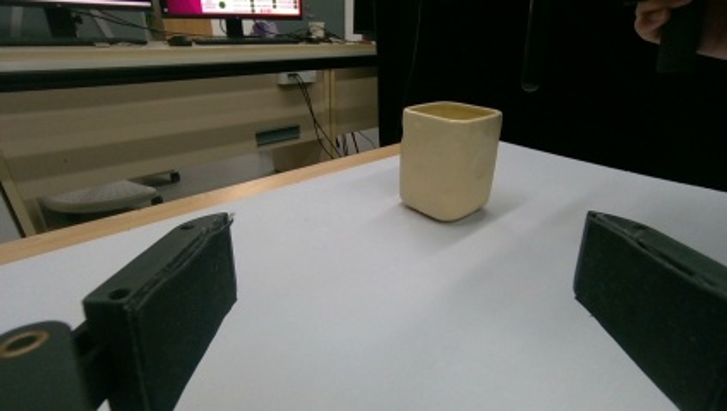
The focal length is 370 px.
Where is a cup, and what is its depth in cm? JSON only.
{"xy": [448, 158], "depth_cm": 35.8}
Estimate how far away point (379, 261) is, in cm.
33.1
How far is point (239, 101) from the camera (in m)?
1.462
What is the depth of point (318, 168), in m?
0.597
